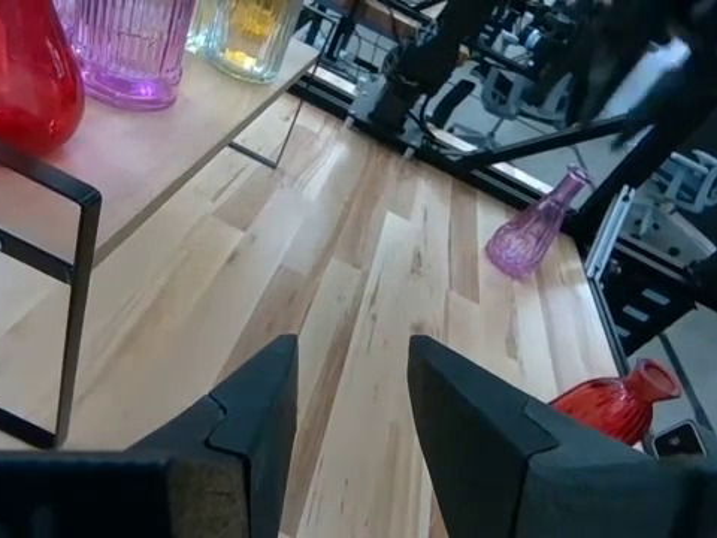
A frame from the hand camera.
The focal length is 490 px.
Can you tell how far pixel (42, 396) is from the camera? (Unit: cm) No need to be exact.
27
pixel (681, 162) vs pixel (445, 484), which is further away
pixel (681, 162)
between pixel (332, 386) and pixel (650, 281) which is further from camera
pixel (650, 281)
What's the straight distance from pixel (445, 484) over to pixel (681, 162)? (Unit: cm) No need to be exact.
89
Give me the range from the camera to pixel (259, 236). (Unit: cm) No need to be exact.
47
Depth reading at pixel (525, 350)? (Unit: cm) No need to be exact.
53
